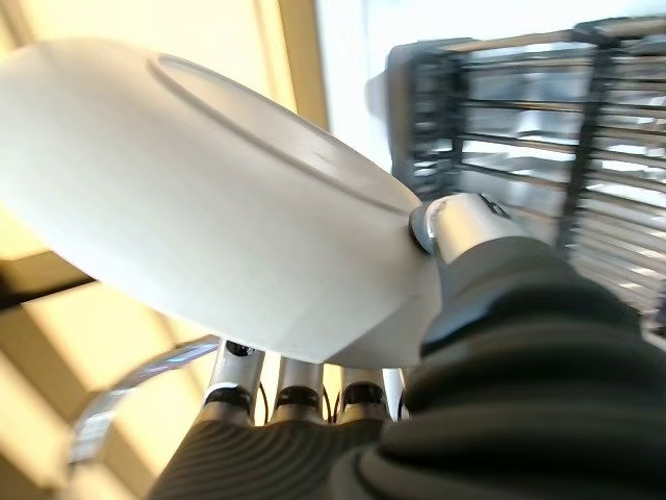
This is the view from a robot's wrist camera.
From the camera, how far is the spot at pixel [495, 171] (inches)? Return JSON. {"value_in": 12.6}
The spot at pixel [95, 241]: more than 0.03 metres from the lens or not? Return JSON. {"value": true}
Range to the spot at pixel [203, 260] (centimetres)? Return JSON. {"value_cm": 7.5}
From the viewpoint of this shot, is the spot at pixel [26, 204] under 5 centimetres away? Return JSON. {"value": false}
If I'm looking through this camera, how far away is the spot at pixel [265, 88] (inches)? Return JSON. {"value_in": 14.6}
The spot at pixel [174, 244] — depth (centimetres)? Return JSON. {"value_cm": 7.3}
